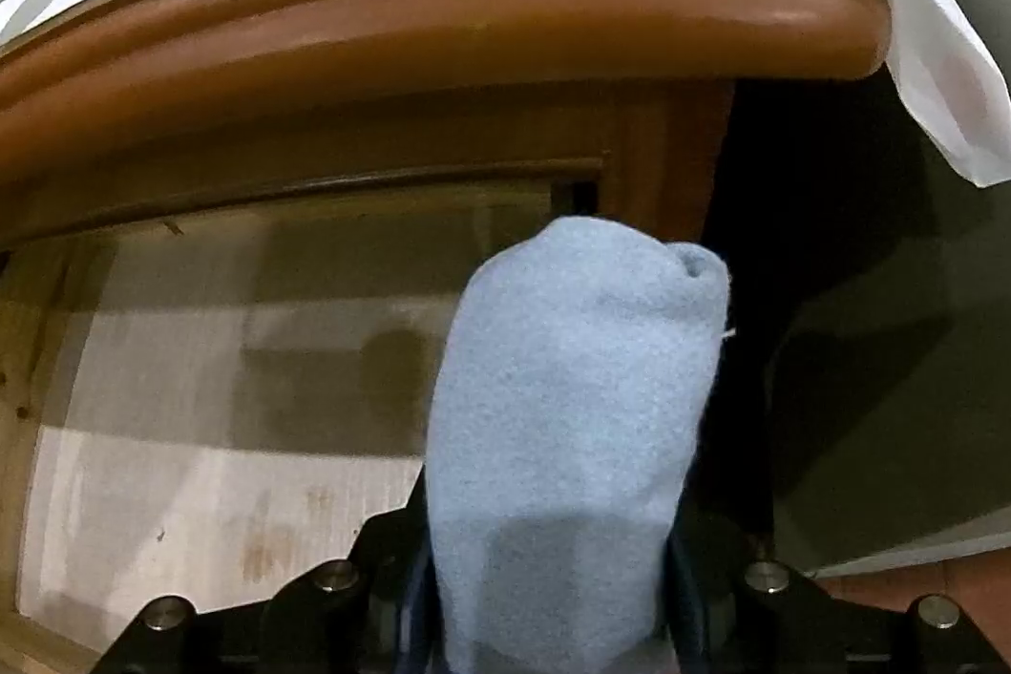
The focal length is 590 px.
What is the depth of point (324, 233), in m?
0.318
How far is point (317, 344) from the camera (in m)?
0.284
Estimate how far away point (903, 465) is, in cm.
19.8
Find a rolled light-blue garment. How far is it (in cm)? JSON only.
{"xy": [568, 430], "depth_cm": 8.3}
